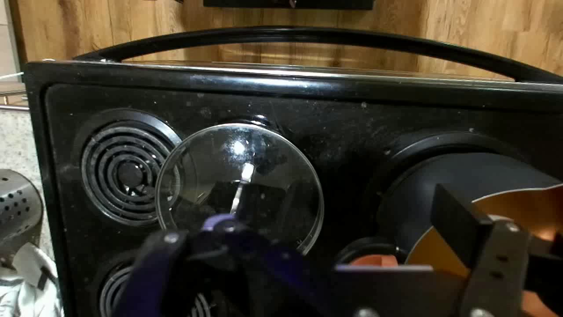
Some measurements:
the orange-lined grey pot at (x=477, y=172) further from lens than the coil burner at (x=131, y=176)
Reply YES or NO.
NO

